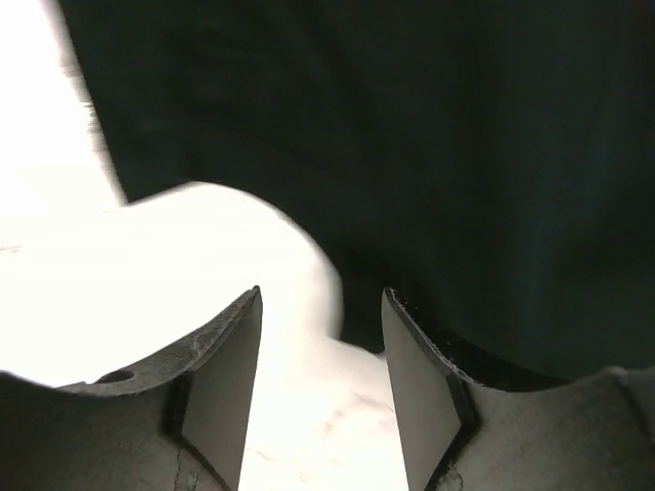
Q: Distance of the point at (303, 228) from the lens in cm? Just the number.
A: 21.8
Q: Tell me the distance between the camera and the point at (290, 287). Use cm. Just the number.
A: 22.7
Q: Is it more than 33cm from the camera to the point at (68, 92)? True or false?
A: False.
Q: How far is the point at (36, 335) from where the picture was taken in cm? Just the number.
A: 20.8
